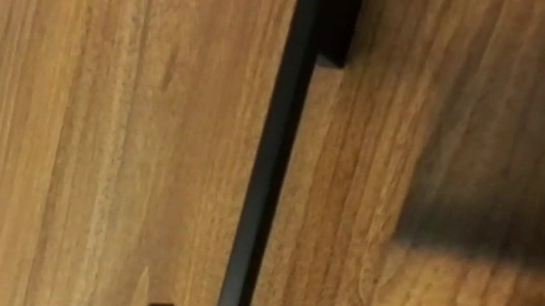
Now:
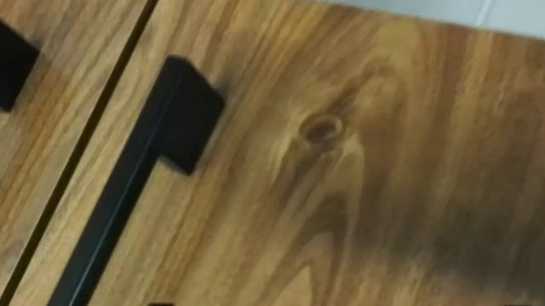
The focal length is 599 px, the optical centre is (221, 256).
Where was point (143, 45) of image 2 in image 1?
out of view
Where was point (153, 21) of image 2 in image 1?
out of view
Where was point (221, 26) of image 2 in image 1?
out of view
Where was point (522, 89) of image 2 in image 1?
out of view
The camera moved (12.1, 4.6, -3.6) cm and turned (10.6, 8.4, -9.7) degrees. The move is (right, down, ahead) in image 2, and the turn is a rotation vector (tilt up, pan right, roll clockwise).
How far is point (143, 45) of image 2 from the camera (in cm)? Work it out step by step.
Match in image 1: out of view, so can't triangulate
Depth by eye ≈ 26.8 cm
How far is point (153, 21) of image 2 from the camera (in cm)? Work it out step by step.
Match in image 1: out of view, so can't triangulate
Depth by eye ≈ 26.9 cm
